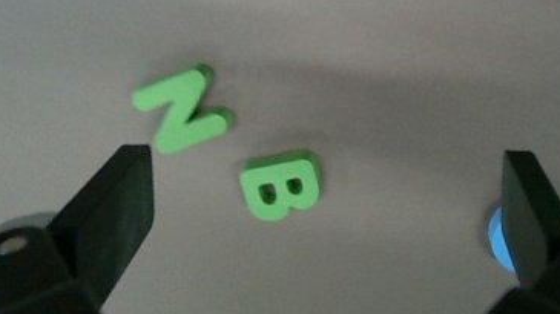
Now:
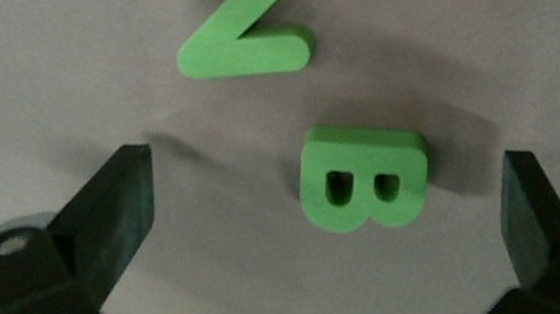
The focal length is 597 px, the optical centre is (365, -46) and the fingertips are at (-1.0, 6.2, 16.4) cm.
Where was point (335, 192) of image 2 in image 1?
[266, 196]
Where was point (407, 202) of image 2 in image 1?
[309, 192]
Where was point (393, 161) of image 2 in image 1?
[294, 170]
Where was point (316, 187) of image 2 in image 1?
[255, 196]
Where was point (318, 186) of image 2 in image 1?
[255, 195]
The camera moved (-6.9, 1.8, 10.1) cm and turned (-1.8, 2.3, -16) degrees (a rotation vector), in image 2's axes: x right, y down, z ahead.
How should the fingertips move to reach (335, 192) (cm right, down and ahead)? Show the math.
Same point in image 1: (266, 196)
Lens distortion: small
Without the rotation = (266, 196) rotated by (1.8, -2.3, 16) degrees = (182, 137)
Parallax in x = 182 − 335 = -153 px
Pixels from centre = 182 − 365 = -183 px
Depth = (focal length × move right − pixels from centre × move ahead) ÷ parallax = (597 × (-6.9) − (-183) × 10.1) ÷ (-153) = (-4119.3 − (-1848.3)) ÷ (-153) = -2271 ÷ (-153) = 14.8 cm
Right of the camera = (x − centre x) × depth ÷ focal length = (335 − 365) × 14.8 ÷ 597 = -0.7 cm
Down from the camera = (y − centre y) × depth ÷ focal length = (192 − (-46)) × 14.8 ÷ 597 = 5.9 cm
From the fingertips = (right, down, depth) − fingertips = (-0.7, 5.9, 14.8) − (-1.0, 6.2, 16.4) = (0.3, -0.3, -1.6) cm
Would closing now pinch that exact spot? yes
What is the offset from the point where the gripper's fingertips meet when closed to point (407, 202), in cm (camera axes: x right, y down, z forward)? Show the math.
Same point in image 1: (309, 192)
Lens distortion: small
Without the rotation = (309, 192) rotated by (1.8, -2.3, 16) degrees = (225, 145)
Parallax in x = 225 − 407 = -182 px
Pixels from centre = 225 − 365 = -140 px
Depth = (focal length × move right − pixels from centre × move ahead) ÷ parallax = (597 × (-6.9) − (-140) × 10.1) ÷ (-182) = (-4119.3 − (-1414)) ÷ (-182) = -2705.3 ÷ (-182) = 14.9 cm
Right of the camera = (x − centre x) × depth ÷ focal length = (407 − 365) × 14.9 ÷ 597 = 1.0 cm
Down from the camera = (y − centre y) × depth ÷ focal length = (202 − (-46)) × 14.9 ÷ 597 = 6.2 cm
From the fingertips = (right, down, depth) − fingertips = (1.0, 6.2, 14.9) − (-1.0, 6.2, 16.4) = (2.0, 0.0, -1.5) cm
Would closing now pinch that exact spot? maybe
